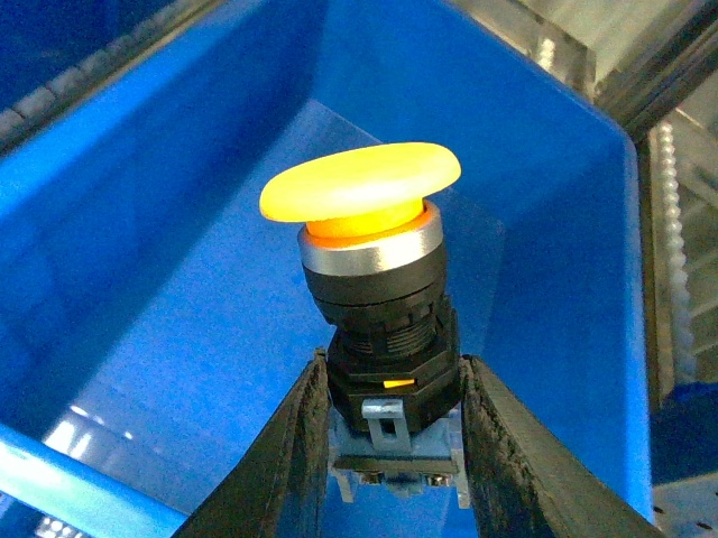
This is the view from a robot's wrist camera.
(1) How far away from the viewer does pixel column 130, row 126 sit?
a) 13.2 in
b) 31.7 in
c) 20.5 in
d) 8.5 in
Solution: d
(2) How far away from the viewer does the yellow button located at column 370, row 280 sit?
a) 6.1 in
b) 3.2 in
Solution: b
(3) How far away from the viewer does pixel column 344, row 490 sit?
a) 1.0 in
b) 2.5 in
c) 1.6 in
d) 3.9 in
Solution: d
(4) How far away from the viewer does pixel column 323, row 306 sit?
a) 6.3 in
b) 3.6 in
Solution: b
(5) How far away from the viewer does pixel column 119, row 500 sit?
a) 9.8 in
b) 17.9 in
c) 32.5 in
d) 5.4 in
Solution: d
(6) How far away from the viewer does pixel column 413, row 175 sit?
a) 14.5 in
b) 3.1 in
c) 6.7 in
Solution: b
